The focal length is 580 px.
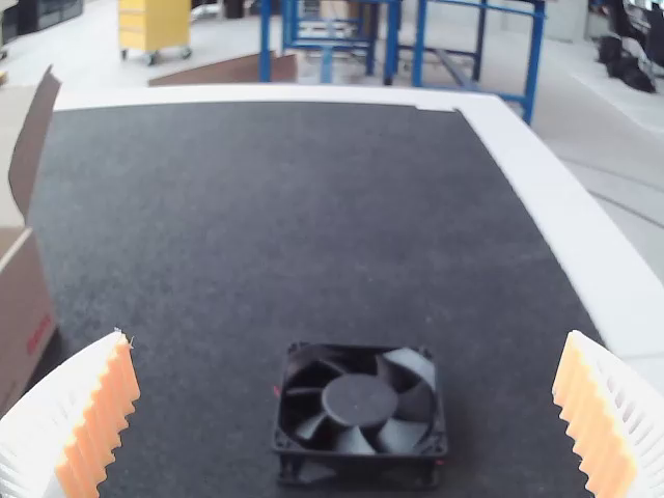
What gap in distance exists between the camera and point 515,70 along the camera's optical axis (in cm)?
475.5

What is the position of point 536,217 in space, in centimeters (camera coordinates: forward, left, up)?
(61.9, -22.5, 5.0)

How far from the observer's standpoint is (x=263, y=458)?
1.030 ft

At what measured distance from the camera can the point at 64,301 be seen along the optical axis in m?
0.430

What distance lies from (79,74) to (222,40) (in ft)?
4.880

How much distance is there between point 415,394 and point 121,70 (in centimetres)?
463.5

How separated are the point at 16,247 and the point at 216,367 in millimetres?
166

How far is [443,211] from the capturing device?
600 millimetres

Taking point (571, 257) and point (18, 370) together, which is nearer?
point (18, 370)

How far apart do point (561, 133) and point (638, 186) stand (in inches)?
32.09

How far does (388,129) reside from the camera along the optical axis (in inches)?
32.60

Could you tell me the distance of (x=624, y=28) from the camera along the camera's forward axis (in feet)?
18.449

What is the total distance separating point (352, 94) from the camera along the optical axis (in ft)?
3.277

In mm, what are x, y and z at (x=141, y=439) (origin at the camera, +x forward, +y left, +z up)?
(317, 122, -109)

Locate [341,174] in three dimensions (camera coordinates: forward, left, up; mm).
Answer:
(670, -2, 102)

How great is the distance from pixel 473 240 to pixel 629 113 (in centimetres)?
461.8

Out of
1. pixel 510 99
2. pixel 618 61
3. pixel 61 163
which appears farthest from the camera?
pixel 618 61

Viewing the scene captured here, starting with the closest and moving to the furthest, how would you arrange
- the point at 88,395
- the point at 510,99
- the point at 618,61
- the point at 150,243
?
the point at 88,395, the point at 150,243, the point at 510,99, the point at 618,61

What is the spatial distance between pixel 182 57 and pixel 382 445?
4.810 m

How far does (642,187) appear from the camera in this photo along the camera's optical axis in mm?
2850

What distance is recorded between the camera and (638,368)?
401 mm

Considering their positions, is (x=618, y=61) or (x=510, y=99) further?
(x=618, y=61)

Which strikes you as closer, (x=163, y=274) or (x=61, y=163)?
(x=163, y=274)
